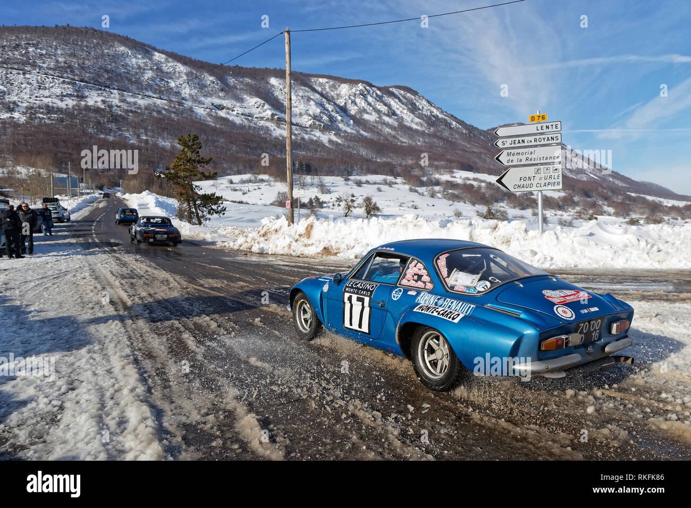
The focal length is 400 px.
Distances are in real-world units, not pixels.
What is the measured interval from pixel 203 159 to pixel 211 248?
19868 millimetres

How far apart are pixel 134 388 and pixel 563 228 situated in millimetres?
13987

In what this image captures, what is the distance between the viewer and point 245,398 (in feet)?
11.7

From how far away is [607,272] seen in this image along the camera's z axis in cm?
1024

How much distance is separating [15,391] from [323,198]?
5708 centimetres

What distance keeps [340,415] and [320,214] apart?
3460cm

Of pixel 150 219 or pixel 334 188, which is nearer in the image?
pixel 150 219

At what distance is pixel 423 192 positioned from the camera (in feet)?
252

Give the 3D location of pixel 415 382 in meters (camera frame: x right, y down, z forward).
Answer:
(0.69, 1.25, 3.89)

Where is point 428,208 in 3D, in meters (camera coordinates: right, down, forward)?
(11.03, -6.10, 52.97)

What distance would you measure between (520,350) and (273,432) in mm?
1940

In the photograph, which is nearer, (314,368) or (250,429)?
(250,429)

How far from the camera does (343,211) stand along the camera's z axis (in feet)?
147

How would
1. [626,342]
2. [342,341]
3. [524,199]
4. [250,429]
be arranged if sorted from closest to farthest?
[250,429] < [626,342] < [342,341] < [524,199]

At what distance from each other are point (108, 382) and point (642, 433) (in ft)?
14.9

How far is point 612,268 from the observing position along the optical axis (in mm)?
10938

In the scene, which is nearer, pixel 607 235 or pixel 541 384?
pixel 541 384

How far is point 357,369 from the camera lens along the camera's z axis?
425 centimetres

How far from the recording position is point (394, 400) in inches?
139

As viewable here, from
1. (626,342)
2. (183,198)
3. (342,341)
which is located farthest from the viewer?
(183,198)

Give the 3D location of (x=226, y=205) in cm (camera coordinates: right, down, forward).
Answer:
(-1552, -636, 5219)

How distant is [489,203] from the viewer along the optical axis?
59375 millimetres

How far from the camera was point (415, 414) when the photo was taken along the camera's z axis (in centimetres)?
326
